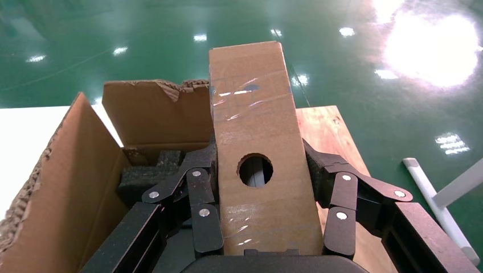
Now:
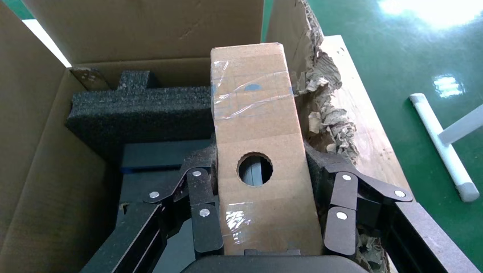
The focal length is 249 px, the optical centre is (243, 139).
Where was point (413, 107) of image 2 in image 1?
[406, 170]
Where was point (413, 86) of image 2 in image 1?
[405, 151]
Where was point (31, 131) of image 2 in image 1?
[97, 197]
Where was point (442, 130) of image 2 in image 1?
[436, 193]
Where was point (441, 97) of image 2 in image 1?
[433, 161]
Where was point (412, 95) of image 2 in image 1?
[405, 159]
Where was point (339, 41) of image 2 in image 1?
[335, 111]
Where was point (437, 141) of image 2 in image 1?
[432, 203]
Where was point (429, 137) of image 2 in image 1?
[424, 199]
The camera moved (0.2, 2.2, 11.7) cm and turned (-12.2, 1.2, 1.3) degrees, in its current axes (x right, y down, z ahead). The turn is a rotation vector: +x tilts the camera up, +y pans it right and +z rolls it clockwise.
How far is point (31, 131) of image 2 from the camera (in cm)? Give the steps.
Same point in image 1: (97, 197)
Lens distortion: small
Without the rotation = (97, 197) rotated by (12.2, -1.2, -1.3) degrees = (95, 147)
Disparity in x = 95 - 31 = 64 px
Pixels from centre = 95 - 243 = -148 px
Depth = (focal length · move right - pixels from centre · move ahead) / disparity = (249 · 0.2 - (-148) · 11.7) / 64 = (49.8 - (-1731.6)) / 64 = 1781.4 / 64 = 27.8 cm
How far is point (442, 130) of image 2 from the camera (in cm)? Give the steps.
Same point in image 1: (436, 193)
Lens distortion: small
Without the rotation = (436, 193) rotated by (12.2, -1.2, -1.3) degrees = (424, 135)
Disparity in x = 424 - 442 = -18 px
Pixels from centre = 424 - 243 = 181 px
Depth = (focal length · move right - pixels from centre · move ahead) / disparity = (249 · 0.2 - 181 · 11.7) / (-18) = (49.8 - 2117.7) / (-18) = -2067.9 / (-18) = 114.9 cm
